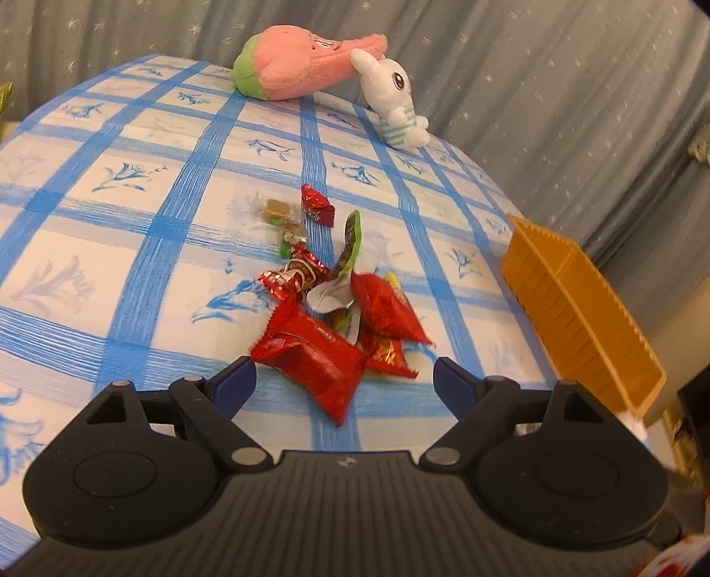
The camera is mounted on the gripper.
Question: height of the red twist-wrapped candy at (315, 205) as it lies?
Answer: 2.0 centimeters

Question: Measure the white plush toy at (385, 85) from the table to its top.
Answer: 11.9 centimeters

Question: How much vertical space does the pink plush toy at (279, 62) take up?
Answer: 13.8 centimeters

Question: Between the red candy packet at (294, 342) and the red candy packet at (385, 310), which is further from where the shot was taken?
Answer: the red candy packet at (385, 310)

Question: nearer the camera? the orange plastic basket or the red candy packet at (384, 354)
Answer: the red candy packet

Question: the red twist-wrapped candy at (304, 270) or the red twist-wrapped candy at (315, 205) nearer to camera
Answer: the red twist-wrapped candy at (304, 270)

